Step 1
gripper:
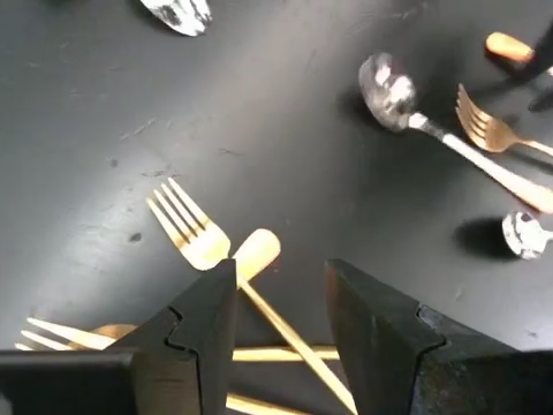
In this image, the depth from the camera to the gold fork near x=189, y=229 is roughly 8.2 inches.
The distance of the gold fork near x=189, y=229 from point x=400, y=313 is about 6.1 inches.
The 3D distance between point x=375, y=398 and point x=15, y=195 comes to 7.8 inches.
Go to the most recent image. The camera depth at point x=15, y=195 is 7.3 inches.
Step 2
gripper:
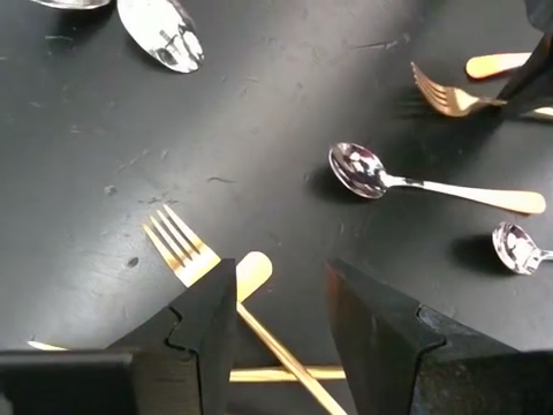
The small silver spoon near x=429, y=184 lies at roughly 10.7 inches from the camera.
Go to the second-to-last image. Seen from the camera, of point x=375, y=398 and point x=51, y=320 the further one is point x=51, y=320.
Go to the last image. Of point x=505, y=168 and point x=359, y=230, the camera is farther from point x=505, y=168.
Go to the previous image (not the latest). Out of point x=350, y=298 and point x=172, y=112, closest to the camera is point x=350, y=298.
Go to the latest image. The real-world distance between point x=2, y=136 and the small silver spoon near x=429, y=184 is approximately 11.0 inches.
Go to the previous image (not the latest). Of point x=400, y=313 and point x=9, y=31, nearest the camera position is point x=400, y=313.
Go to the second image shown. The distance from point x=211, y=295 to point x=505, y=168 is 11.3 inches.
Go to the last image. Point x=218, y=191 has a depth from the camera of 9.1 inches.
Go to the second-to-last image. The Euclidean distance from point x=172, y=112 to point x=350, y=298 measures 6.8 inches.
